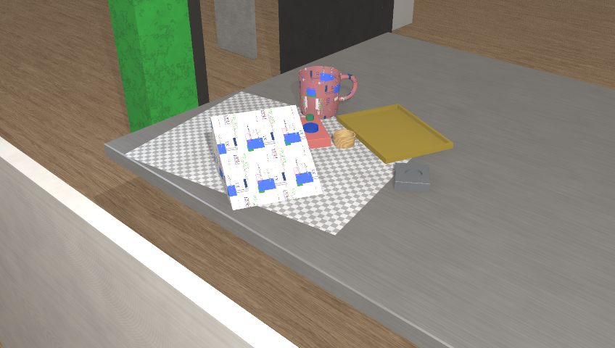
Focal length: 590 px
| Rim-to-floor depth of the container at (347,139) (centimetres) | 1.4 |
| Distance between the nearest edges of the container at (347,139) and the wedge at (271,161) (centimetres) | 7.1 |
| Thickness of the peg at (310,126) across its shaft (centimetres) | 2.8 |
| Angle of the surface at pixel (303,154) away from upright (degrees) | 57 |
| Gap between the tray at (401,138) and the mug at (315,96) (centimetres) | 1.7 |
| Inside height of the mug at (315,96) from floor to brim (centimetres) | 7.6 |
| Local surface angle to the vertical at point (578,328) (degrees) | 90 |
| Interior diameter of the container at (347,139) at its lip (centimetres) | 3.6 |
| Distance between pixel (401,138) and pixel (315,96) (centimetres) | 18.1 |
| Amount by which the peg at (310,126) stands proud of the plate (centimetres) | 0.7 |
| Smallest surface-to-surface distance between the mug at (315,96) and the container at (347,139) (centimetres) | 8.6 |
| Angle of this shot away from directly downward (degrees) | 59 |
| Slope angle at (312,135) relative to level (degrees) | 3 |
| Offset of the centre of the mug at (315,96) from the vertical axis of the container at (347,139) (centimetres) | 14.4 |
